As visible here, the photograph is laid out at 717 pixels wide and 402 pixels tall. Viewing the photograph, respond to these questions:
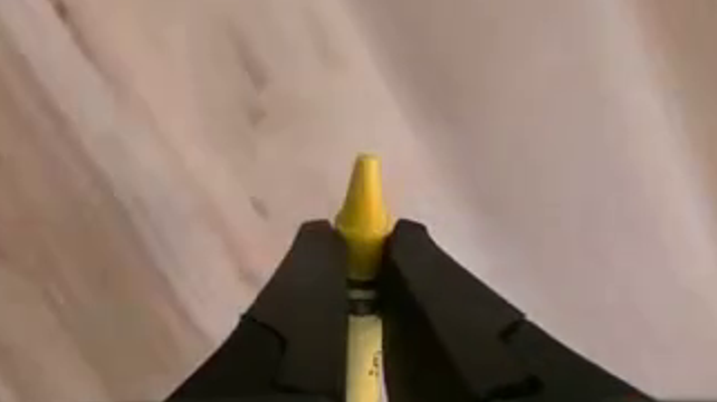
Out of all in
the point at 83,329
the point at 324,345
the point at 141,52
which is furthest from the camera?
the point at 83,329

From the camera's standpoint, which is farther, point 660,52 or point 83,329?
point 83,329

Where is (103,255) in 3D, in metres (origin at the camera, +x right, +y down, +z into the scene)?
(-0.053, 0.011, 0.147)

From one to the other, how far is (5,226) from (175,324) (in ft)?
0.134

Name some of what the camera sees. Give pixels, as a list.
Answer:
- yellow crayon (358, 318)

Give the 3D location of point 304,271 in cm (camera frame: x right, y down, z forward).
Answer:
(-0.7, 0.8, 8.9)

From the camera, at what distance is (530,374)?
66mm

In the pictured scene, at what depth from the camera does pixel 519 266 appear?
15.3 cm

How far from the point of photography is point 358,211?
3.95 inches

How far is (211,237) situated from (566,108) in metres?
0.073

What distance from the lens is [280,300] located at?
7.9 centimetres

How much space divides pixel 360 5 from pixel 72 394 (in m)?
0.109

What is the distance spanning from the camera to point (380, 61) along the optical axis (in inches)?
5.15

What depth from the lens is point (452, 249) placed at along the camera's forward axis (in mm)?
150

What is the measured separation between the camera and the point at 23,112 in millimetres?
132

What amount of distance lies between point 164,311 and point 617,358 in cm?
9.8

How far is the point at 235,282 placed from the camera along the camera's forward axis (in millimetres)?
152

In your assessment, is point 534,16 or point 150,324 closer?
point 534,16
